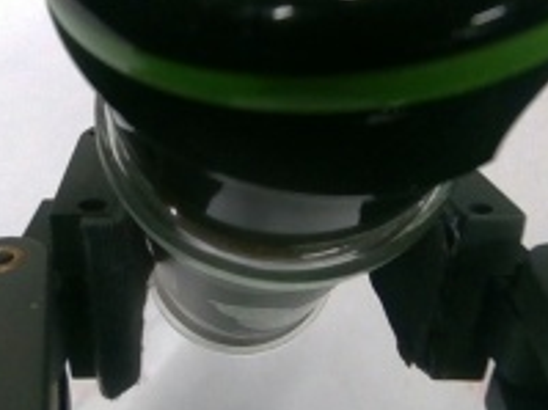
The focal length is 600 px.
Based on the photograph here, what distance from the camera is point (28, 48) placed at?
0.223 m

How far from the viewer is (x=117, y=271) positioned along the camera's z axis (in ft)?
0.243

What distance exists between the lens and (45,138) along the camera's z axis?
21.0 centimetres

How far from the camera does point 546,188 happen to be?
241mm

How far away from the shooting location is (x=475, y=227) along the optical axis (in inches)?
3.02

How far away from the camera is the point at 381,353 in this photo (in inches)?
7.96

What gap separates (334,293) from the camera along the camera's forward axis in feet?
0.681

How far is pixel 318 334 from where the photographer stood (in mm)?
201
